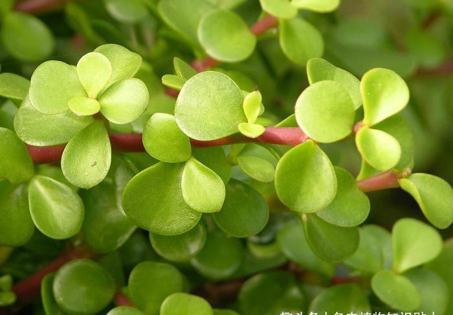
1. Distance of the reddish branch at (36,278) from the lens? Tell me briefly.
Estimated at 211mm.
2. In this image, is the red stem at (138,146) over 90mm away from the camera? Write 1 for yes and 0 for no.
1
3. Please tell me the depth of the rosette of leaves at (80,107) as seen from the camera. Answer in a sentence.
The depth is 174mm.
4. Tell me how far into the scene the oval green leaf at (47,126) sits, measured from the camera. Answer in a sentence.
It's about 182mm away.
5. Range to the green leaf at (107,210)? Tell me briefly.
200mm, roughly.
